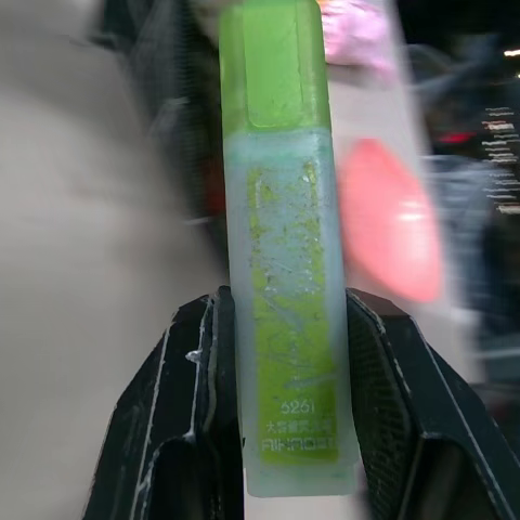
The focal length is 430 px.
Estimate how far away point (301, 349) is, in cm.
8.4
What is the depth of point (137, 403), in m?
0.062
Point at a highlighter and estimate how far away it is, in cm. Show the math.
Pixel: (280, 260)
Opposite edges: (229, 253), (340, 244)
Size in pixels = sqrt((340 - 229)^2 + (253 - 244)^2) = 111 px
Real size: about 2.3 cm
Depth = focal length * real size / size in pixels = 430 * 2.3 / 111 = 8.9 cm
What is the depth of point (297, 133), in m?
0.091
